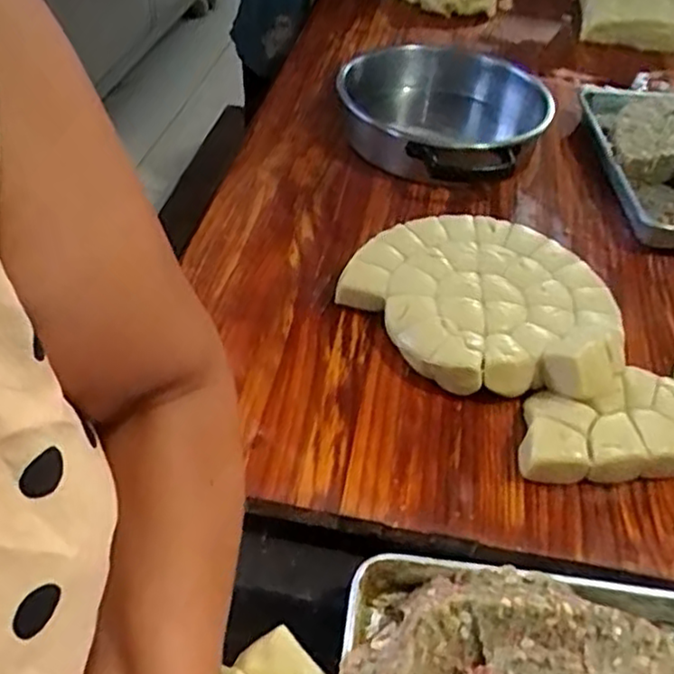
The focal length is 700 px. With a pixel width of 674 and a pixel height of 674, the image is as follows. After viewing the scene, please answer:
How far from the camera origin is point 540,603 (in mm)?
558

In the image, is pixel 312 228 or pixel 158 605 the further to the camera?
pixel 312 228

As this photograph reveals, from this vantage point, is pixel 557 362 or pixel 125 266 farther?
pixel 557 362

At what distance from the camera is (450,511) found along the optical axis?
2.091ft

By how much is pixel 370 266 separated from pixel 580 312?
244mm

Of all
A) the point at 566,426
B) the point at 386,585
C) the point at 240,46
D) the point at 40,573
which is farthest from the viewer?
the point at 240,46

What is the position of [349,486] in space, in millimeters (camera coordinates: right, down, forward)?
(12, 143, 668)

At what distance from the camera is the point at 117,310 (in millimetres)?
271

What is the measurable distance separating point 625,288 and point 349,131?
0.48 metres

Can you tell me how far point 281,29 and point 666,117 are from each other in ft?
2.78

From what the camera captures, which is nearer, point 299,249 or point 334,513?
point 334,513

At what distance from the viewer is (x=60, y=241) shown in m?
0.25

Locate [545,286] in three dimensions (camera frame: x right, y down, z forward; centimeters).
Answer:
(24.5, -5.9, 81.9)

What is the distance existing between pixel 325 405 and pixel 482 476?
0.583 feet

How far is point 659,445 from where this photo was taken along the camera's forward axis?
0.67m

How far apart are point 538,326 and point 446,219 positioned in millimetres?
196

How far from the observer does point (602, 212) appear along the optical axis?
103.2 cm

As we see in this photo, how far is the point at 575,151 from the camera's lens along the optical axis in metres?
1.12

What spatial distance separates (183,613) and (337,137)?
91.5 centimetres

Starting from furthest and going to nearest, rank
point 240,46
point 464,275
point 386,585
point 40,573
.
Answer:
point 240,46, point 464,275, point 386,585, point 40,573

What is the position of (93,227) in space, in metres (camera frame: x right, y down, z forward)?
(-0.088, -0.040, 0.252)

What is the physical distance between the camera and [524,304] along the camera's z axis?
810mm

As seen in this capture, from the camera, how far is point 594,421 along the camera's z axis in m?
0.69
